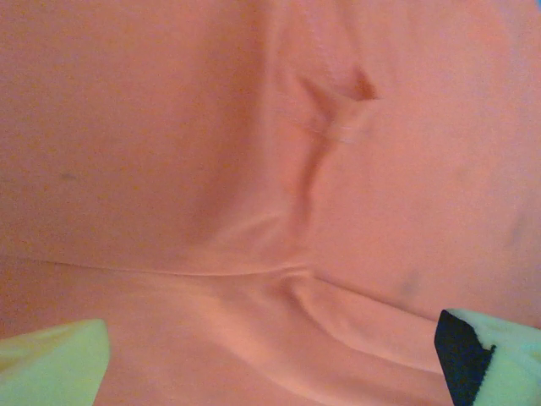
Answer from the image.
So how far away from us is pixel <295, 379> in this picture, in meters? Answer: 0.19 m.
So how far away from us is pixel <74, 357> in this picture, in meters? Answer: 0.08 m.
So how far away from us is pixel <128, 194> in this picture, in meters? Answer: 0.12 m.
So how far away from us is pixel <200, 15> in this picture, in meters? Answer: 0.12 m.
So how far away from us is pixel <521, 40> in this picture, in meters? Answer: 0.23 m.
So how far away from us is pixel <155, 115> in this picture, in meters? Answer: 0.12 m.
